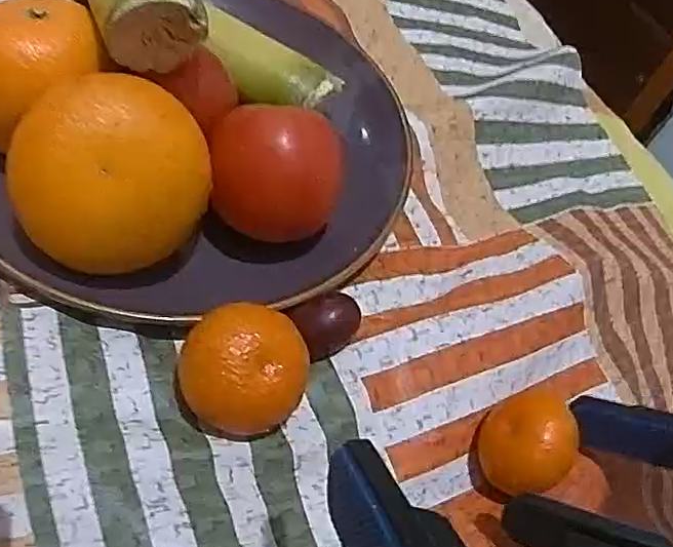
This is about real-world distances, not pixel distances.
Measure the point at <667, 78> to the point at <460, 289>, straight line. 1216 mm.
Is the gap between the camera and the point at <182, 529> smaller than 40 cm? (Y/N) Y.
